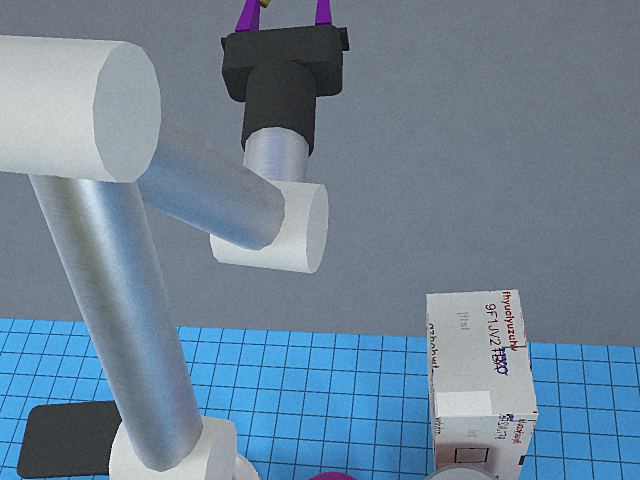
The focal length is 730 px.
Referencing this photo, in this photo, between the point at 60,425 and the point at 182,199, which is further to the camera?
the point at 60,425

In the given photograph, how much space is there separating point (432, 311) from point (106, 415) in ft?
1.11

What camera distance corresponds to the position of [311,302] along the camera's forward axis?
1.63 m

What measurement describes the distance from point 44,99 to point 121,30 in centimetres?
211.3

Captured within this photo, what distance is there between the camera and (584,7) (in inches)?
81.38

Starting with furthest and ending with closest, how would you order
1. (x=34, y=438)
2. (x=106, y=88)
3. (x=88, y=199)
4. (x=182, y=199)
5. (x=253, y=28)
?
1. (x=34, y=438)
2. (x=253, y=28)
3. (x=182, y=199)
4. (x=88, y=199)
5. (x=106, y=88)

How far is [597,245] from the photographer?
5.326ft

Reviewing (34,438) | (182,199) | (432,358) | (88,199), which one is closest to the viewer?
(88,199)

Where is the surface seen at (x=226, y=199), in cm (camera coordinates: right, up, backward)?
(-5.5, 2.4, -43.3)

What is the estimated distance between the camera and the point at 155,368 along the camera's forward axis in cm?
43.1

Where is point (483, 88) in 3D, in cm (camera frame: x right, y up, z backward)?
(43.4, 40.2, -193.9)

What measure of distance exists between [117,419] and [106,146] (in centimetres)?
43.0

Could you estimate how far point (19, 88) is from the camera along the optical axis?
0.31m

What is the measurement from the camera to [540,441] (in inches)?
24.80

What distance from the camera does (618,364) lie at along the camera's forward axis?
66.0 cm

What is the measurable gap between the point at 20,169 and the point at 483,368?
0.33 metres

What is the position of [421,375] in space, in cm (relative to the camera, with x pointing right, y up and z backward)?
(9.4, -12.6, -67.8)

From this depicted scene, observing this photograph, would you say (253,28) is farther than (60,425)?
No

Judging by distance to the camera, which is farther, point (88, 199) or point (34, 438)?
point (34, 438)

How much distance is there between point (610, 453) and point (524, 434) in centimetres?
14.5

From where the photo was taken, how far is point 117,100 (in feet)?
1.06

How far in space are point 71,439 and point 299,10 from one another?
70.28 inches

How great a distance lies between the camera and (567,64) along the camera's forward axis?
194.9 cm
